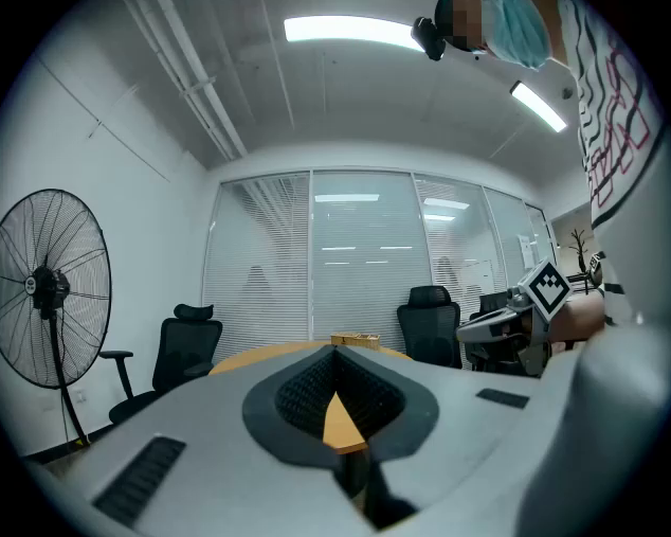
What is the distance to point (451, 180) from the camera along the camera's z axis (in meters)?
1.55

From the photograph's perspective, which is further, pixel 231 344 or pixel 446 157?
pixel 446 157

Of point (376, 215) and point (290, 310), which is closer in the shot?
point (290, 310)

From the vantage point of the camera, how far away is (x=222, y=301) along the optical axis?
4.330ft

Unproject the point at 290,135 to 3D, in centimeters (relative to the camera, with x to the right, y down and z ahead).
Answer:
(-55.6, -165.7, 160.5)

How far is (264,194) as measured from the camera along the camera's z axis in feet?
4.95

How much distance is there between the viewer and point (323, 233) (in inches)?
55.97

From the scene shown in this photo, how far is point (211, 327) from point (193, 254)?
2.752ft

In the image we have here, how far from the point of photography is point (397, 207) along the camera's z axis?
146.5cm

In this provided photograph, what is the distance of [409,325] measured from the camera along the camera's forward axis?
3.924ft

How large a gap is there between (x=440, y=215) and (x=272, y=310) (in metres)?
1.89

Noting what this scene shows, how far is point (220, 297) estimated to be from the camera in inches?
52.23

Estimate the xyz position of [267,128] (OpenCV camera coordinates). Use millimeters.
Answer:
(-905, -1859, 1624)

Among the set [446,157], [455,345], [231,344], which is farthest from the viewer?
[446,157]

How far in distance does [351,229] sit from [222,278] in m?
1.32

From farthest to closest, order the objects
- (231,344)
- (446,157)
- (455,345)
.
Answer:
(446,157) → (231,344) → (455,345)

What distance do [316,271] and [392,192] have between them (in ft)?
3.61

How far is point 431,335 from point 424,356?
17.6 cm

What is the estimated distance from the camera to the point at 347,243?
1.41m

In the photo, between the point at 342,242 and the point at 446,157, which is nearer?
the point at 342,242

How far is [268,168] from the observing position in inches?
60.24

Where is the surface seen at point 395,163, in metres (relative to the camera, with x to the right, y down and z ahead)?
(0.676, -1.184, 1.556)

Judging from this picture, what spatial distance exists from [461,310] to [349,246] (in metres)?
1.26
